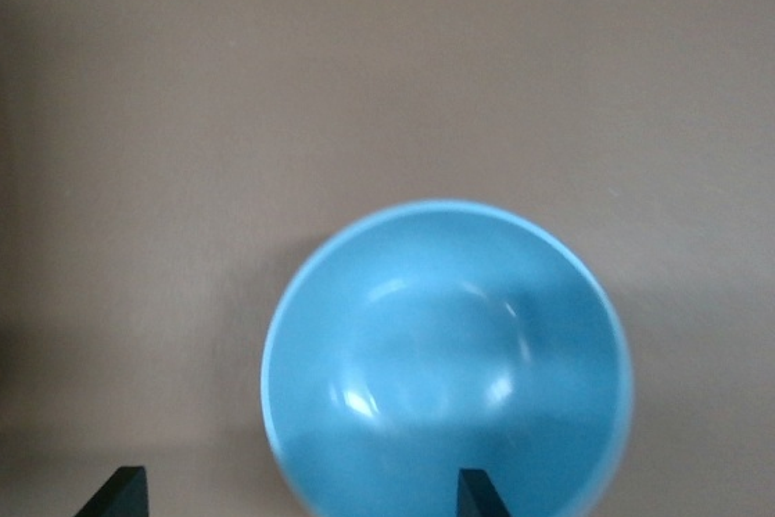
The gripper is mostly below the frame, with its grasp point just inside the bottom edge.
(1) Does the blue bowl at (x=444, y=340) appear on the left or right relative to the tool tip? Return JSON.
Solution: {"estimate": "right"}
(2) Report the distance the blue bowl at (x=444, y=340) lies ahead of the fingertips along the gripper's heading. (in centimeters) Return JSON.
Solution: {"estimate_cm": 7.3}
